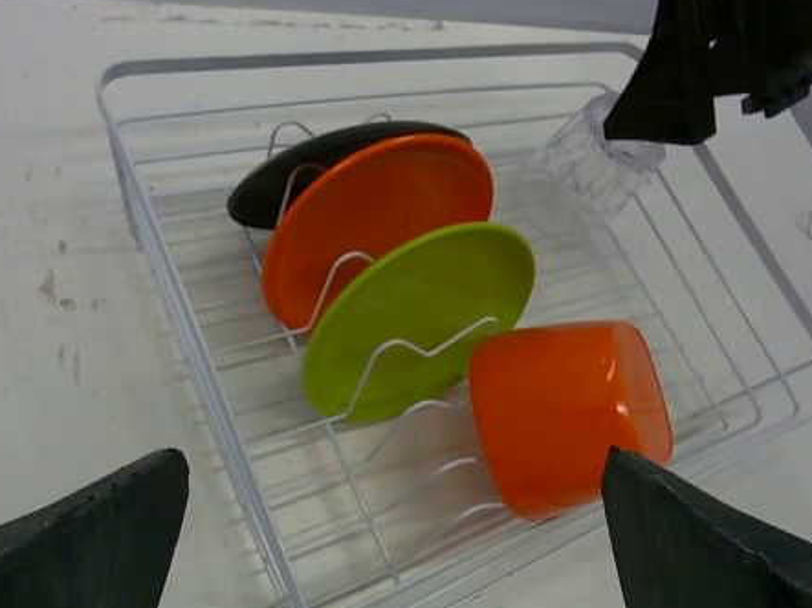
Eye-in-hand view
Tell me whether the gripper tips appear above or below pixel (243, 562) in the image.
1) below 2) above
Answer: 2
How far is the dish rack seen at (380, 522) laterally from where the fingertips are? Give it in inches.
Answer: 0.7 in to the left
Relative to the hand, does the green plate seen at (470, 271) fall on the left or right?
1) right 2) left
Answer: 1
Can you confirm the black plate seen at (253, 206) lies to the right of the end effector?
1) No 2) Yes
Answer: 1
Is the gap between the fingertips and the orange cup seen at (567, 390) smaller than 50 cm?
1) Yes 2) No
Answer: 1
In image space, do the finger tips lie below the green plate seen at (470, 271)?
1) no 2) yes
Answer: 2
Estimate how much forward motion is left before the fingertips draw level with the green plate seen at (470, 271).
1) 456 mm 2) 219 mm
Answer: 2
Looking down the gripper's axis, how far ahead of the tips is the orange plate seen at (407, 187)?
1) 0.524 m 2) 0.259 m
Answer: 2
